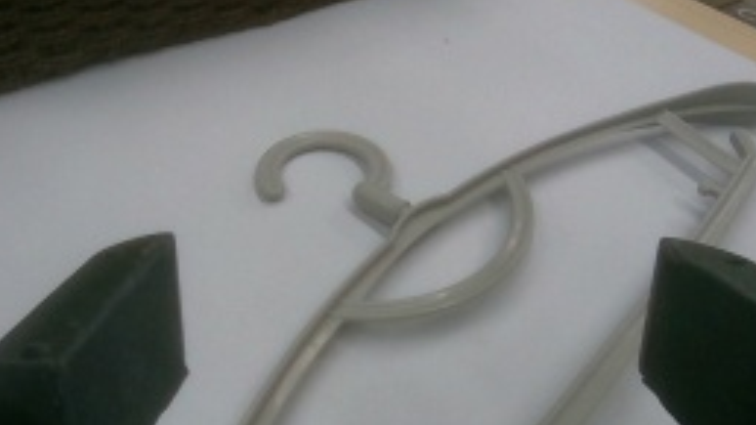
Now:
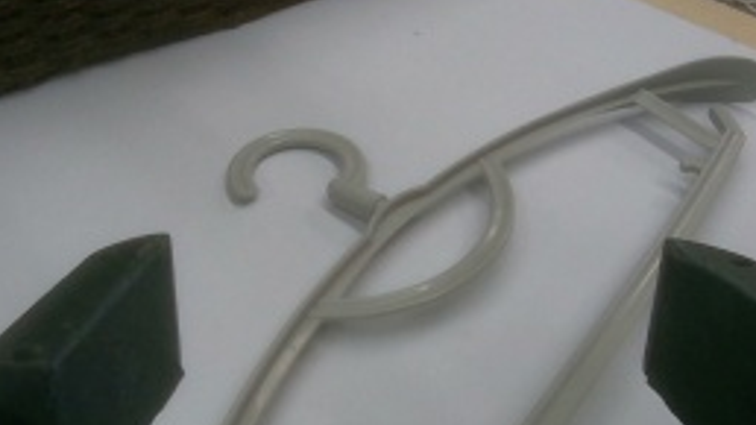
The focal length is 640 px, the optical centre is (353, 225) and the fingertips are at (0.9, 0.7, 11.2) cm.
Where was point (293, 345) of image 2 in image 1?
[314, 343]
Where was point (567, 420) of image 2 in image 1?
out of view
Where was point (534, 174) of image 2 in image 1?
[555, 188]
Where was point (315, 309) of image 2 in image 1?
[337, 309]
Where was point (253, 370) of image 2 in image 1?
[276, 366]
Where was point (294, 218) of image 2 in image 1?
[319, 219]
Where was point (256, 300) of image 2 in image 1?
[280, 297]
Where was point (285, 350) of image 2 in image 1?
[307, 348]
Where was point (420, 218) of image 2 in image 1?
[442, 225]
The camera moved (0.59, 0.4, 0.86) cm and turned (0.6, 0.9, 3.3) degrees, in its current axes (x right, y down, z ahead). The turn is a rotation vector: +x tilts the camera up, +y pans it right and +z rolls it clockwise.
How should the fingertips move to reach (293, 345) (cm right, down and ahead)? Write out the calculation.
In image 1: (314, 343)
Lens distortion: small
Corrected for the turn = (314, 343) rotated by (-0.6, -0.9, -3.3) degrees = (311, 352)
Shift in x = 311 − 293 = 18 px
Pixels from centre = 311 − 353 = -42 px
Depth = (focal length × move right − pixels from centre × move ahead) ÷ shift = (640 × 0.59 − (-42) × 0.86) ÷ 18 = (377.6 − (-36.12)) ÷ 18 = 413.72 ÷ 18 = 23.0 cm
Right of the camera = (x − centre x) × depth ÷ focal length = (293 − 353) × 23.0 ÷ 640 = -2.2 cm
Down from the camera = (y − centre y) × depth ÷ focal length = (345 − 225) × 23.0 ÷ 640 = 4.3 cm
From the fingertips = (right, down, depth) − fingertips = (-2.2, 4.3, 23.0) − (0.9, 0.7, 11.2) = (-3.1, 3.6, 11.8) cm
Would closing now pinch that exact spot? no
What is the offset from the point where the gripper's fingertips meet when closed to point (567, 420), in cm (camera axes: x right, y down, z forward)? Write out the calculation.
In image 1: out of view, so can't triangulate
Estimated depth ≈ 19.8 cm
Right of the camera = (x − centre x) × depth ÷ focal length = (567 − 353) × 19.8 ÷ 640 = 6.6 cm
Down from the camera = (y − centre y) × depth ÷ focal length = (420 − 225) × 19.8 ÷ 640 = 6.0 cm
From the fingertips = (right, down, depth) − fingertips = (6.6, 6.0, 19.8) − (0.9, 0.7, 11.2) = (5.7, 5.3, 8.6) cm
Would closing now pinch that exact spot? no
